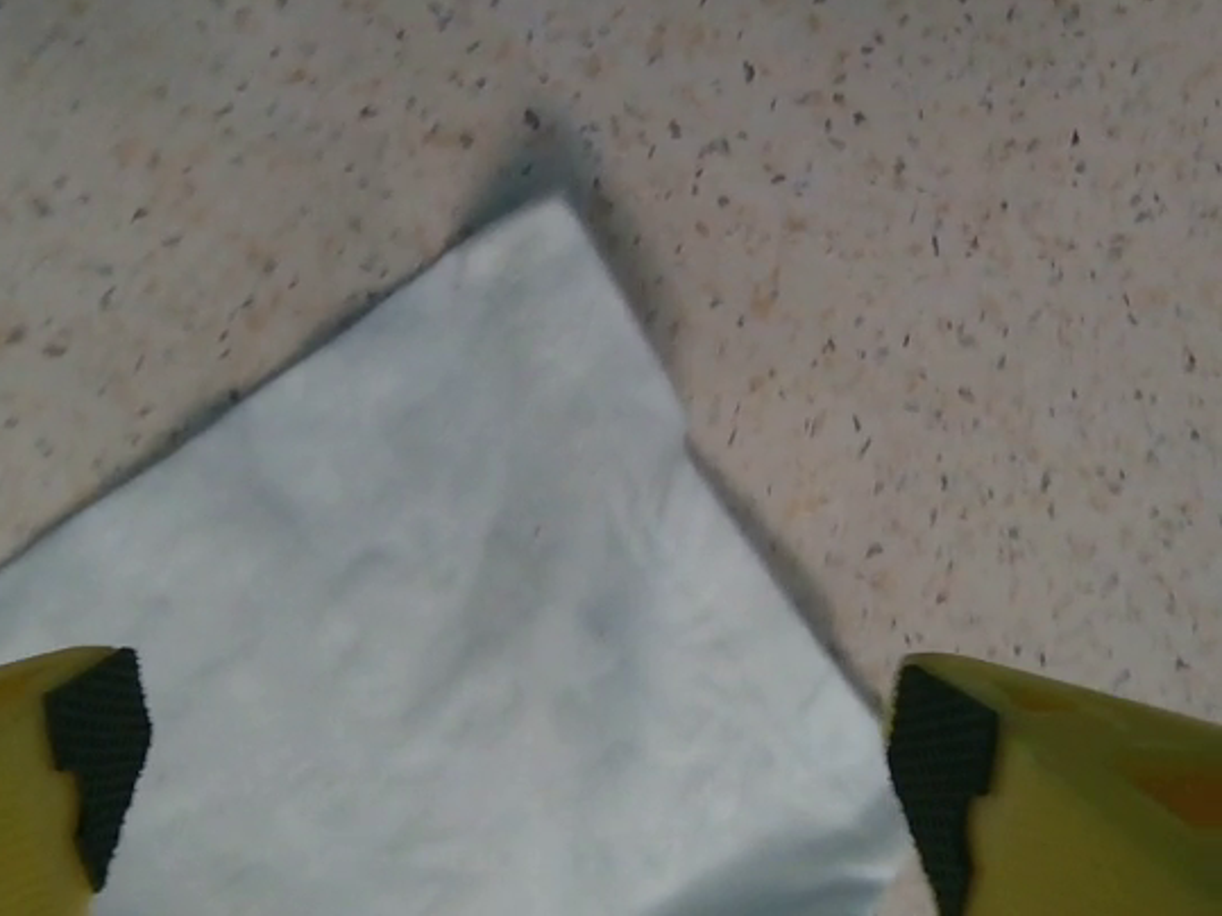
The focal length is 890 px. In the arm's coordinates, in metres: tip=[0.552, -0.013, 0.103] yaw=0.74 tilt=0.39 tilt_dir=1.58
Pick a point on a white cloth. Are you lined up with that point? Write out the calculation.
White cloth: pixel (479, 665)
Going straight down, the gripper lands at: (399, 474)
Gap right in the image ≈ 0.016 m
Gap up in the image ≈ -0.042 m
Image right, in the arm's axes = (cos(yaw), sin(yaw)) = (cos(0.74), sin(0.74)) = (0.738, 0.674)
Image up, in the arm's axes = (-sin(yaw), cos(yaw)) = (-0.674, 0.738)
Move = gap right × image right + gap up × image up = 0.016 × (0.738, 0.674) + (-0.042) × (-0.674, 0.738) = (0.040, -0.020) m
New position = tip + move = (0.552, -0.013) + (0.040, -0.020) = (0.592, -0.033) m
Length of the move = √(0.040² + (-0.020)²) = 0.045 m
Lined up (within 0.02 m)? 0.045 ≥ 0.02, so no
